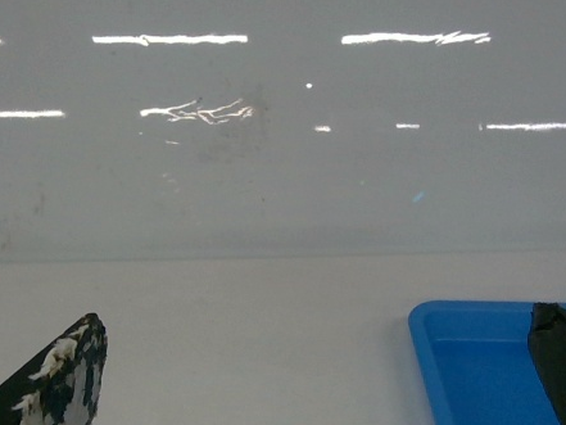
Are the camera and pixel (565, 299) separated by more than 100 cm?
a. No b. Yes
a
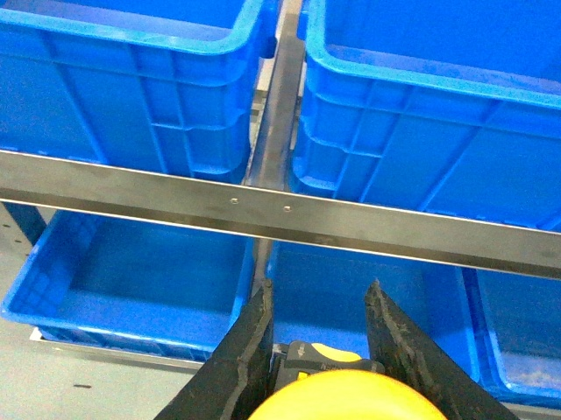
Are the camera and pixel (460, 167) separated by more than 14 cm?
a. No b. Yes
b
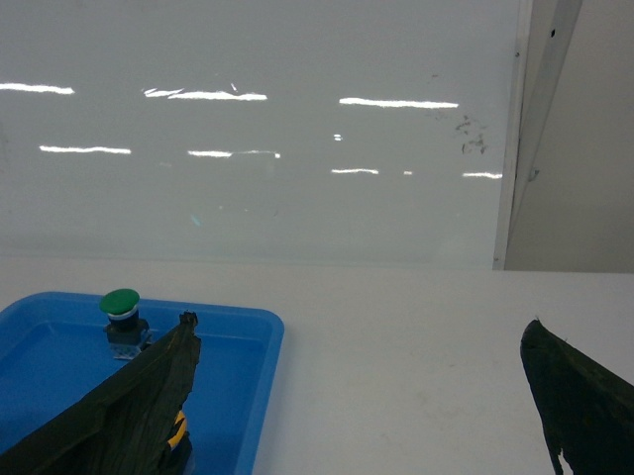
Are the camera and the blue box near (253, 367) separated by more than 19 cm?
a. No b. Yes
b
